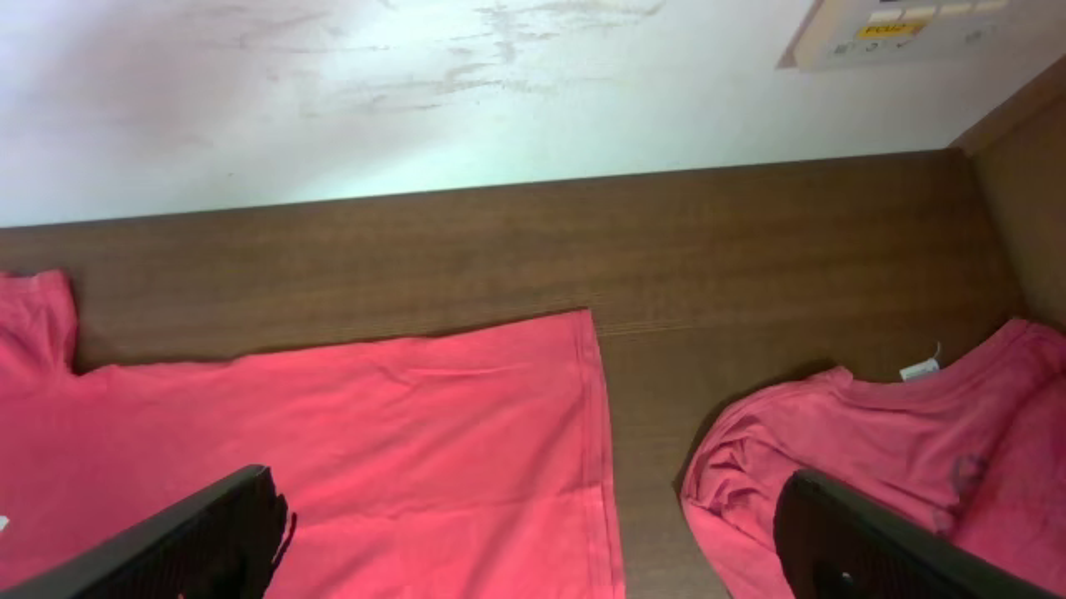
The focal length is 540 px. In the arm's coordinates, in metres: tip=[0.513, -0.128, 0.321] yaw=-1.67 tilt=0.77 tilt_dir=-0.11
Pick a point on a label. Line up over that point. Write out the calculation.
Label: pixel (890, 30)
Where the gripper would land: (524, 491)
Offset right in the image ≈ 0.224 m
Offset up in the image ≈ 0.268 m
Image right, in the arm's axes = (cos(yaw), sin(yaw)) = (cos(-1.67), sin(-1.67)) = (-0.099, -0.995)
Image up, in the arm's axes = (-sin(yaw), cos(yaw)) = (0.995, -0.099)
Move = offset right · image right + offset up · image up = 0.224 · (-0.099, -0.995) + 0.268 · (0.995, -0.099) = (0.244, -0.249) m
Goal = tip + move = (0.513, -0.128) + (0.244, -0.249) = (0.757, -0.377) m
Length of the move = √(0.244² + (-0.249)²) = 0.349 m
Lined up before the move (within 0.02 m)? 0.349 ≥ 0.02, so no
